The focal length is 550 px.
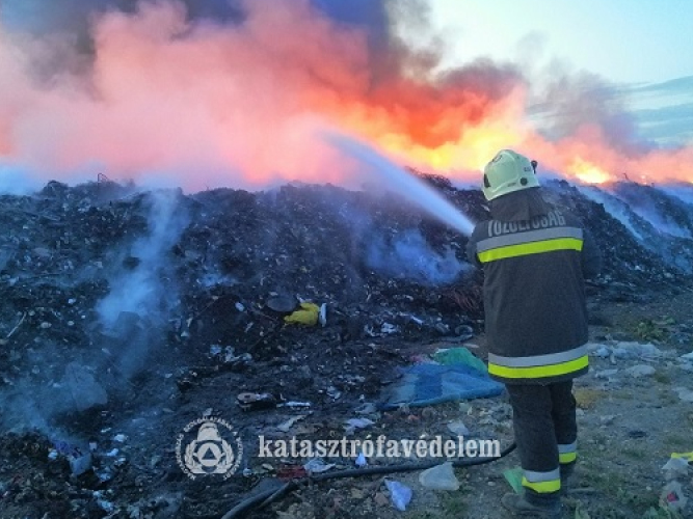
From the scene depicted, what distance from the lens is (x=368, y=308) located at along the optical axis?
7630 millimetres

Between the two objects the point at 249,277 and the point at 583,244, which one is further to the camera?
the point at 249,277

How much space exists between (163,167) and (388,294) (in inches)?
191

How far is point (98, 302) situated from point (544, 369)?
5029mm

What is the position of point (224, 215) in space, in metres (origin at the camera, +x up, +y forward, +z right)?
(0.67, 8.31, -1.84)

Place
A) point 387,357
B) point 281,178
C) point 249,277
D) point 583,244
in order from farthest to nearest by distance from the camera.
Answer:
point 281,178 > point 249,277 > point 387,357 > point 583,244

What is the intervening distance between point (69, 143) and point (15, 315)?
5705 millimetres

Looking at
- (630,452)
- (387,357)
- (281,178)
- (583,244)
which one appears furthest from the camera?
(281,178)

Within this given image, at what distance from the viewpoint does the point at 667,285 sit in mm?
10833

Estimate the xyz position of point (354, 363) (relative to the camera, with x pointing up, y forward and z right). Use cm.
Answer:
(-113, 596, 9)

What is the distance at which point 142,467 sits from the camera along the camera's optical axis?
4053 mm

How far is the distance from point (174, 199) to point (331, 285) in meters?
2.69

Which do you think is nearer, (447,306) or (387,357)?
(387,357)

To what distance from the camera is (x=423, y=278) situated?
892cm

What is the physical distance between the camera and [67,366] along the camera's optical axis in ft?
16.9

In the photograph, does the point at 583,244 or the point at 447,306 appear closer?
the point at 583,244

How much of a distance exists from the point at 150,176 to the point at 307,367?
5.40 metres

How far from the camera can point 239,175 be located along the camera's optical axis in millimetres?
10277

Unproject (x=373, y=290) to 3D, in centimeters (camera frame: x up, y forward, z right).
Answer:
(-45, 816, 40)

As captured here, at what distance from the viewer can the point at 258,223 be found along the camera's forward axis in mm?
8419

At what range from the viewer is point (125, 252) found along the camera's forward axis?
7.01 m

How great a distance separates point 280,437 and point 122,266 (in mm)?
3576

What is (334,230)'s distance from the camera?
9.10 metres
